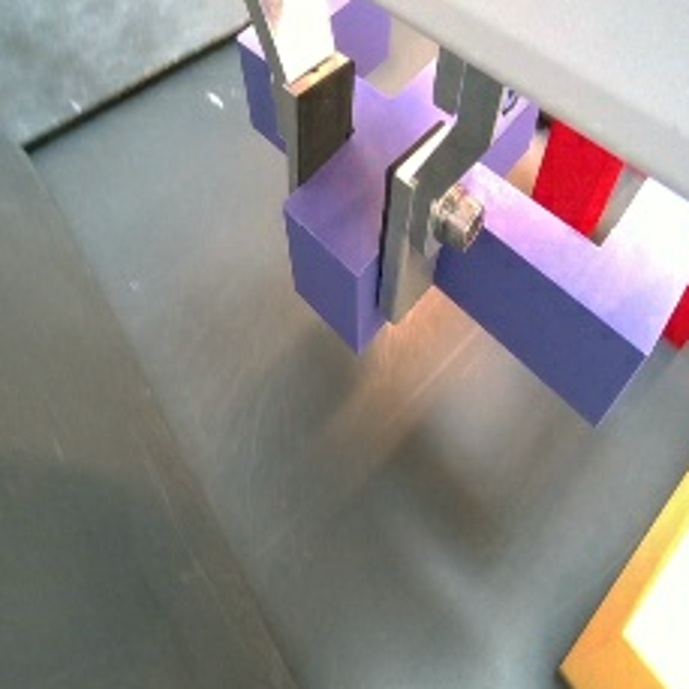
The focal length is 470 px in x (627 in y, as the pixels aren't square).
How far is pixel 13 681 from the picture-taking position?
0.11m

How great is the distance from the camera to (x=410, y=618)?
181mm

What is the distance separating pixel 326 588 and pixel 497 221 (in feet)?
0.40

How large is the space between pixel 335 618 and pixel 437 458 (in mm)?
67

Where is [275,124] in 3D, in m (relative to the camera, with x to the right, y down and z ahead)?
(-0.028, -0.067, 0.191)

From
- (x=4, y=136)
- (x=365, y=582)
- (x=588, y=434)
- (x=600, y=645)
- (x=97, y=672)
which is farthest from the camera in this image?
(x=4, y=136)

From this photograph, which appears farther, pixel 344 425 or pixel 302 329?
pixel 302 329

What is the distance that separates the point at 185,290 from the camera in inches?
9.95

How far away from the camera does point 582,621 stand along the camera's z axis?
18.1cm

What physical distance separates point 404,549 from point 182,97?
0.28m

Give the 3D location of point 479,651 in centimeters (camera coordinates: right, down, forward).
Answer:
(5.0, 8.6, 17.6)

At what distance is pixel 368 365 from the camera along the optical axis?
0.23 metres

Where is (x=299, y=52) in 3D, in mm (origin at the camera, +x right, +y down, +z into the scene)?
(-13, -63, 134)

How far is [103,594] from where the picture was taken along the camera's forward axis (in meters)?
0.14

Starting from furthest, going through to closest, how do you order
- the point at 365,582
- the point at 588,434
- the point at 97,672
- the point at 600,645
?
the point at 588,434, the point at 365,582, the point at 600,645, the point at 97,672

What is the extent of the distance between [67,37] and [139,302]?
0.17 meters

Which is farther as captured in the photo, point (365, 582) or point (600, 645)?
point (365, 582)

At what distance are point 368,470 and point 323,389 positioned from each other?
0.123ft

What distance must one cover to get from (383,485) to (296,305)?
86mm

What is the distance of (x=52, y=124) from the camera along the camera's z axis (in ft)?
1.00

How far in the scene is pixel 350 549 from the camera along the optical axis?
192mm

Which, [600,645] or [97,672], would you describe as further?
[600,645]

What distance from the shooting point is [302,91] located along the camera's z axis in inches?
5.23
